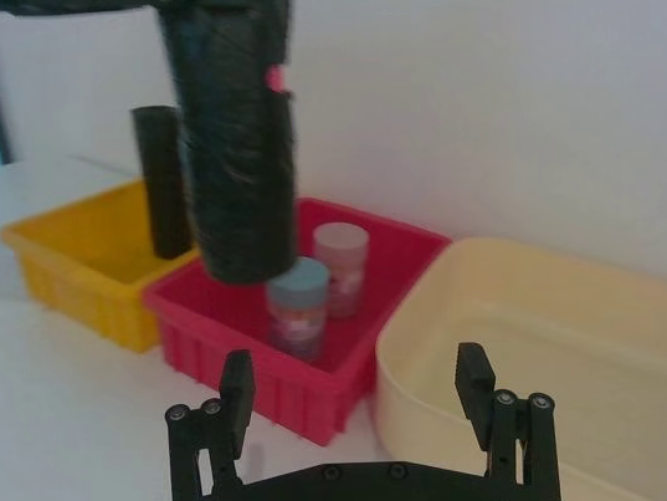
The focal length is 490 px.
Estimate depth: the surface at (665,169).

roughly 41.3 centimeters

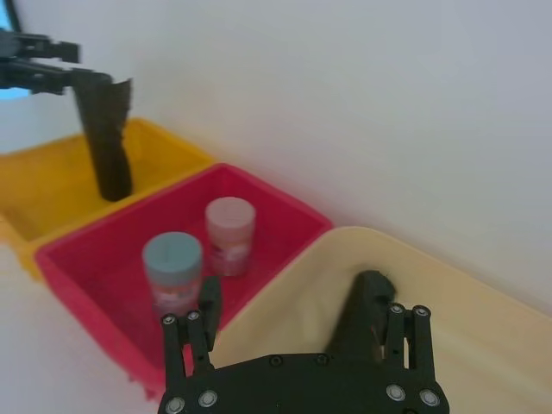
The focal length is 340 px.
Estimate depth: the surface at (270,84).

roughly 41.0 centimeters

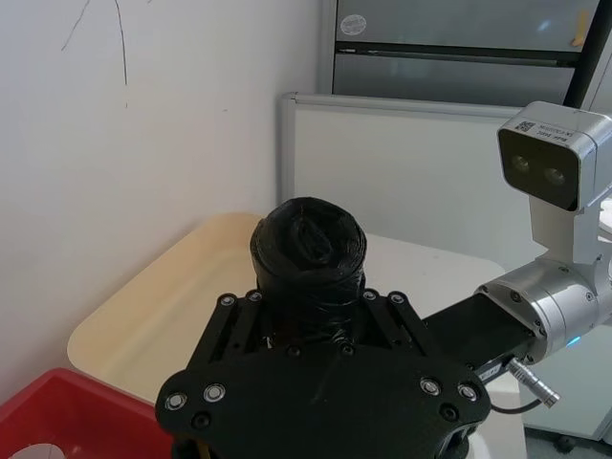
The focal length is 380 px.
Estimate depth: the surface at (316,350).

roughly 13.3 centimeters

